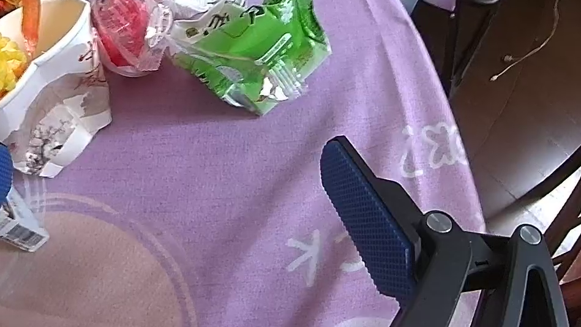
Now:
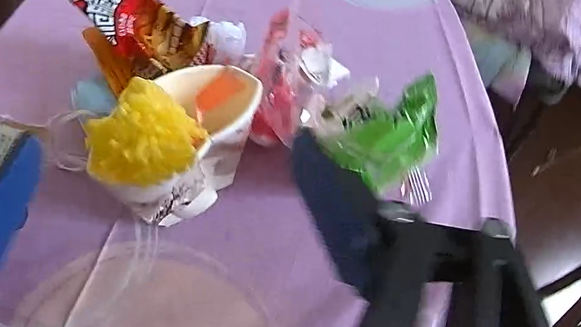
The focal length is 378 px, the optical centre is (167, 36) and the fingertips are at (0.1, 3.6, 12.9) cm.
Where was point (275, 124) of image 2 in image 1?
[122, 47]
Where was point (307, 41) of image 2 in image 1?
out of view
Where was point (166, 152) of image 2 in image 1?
out of view
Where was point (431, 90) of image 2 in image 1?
out of view
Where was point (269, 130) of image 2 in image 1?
[122, 56]
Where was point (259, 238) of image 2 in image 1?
[148, 175]
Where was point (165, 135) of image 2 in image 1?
out of view
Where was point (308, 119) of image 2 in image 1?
[154, 34]
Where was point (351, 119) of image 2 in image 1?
[210, 29]
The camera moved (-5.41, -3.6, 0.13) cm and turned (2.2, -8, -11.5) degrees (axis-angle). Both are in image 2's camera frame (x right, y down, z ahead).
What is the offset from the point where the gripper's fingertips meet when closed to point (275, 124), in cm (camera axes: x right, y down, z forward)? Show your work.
Match in image 1: (122, 47)
Lens distortion: small
With the camera's turn undone = (122, 47) rotated by (-2.2, 8, 11.5) degrees = (172, 57)
Parallax in x = 172 - 275 = -103 px
Pixels from centre = 172 - 167 = 5 px
Depth = (focal length · move right - pixels from centre · move ahead) / parallax = (378 · (-5.41) - 5 · 0.13) / (-103) = (-2044.98 - 0.65) / (-103) = -2045.63 / (-103) = 19.9 cm
Right of the camera ≈ 5.9 cm
Down from the camera ≈ 4.8 cm
From the fingertips = (right, down, depth) - fingertips = (5.9, 4.8, 19.9) - (0.1, 3.6, 12.9) = (5.8, 1.2, 7.0) cm
If I closed now, would that point be between the fingertips? no
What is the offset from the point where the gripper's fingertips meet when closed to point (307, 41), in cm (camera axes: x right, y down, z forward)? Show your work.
Match in image 1: out of view, so can't triangulate
Estimated depth ≈ 19.0 cm
Right of the camera ≈ 7.4 cm
Down from the camera ≈ 0.2 cm
From the fingertips = (right, down, depth) - fingertips = (7.4, 0.2, 19.0) - (0.1, 3.6, 12.9) = (7.3, -3.4, 6.1) cm
If I closed now, would that point be between the fingertips? no
